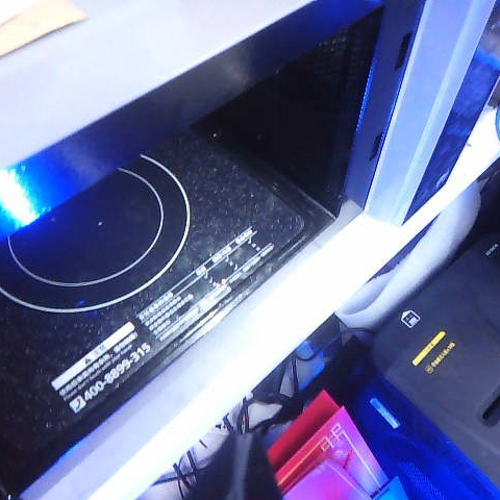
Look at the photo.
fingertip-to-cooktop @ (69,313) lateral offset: 0.15 metres to the left
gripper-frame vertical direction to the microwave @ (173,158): down
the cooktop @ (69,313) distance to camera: 0.34 metres
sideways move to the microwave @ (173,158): 0.10 metres to the left
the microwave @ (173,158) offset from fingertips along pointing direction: 0.34 metres
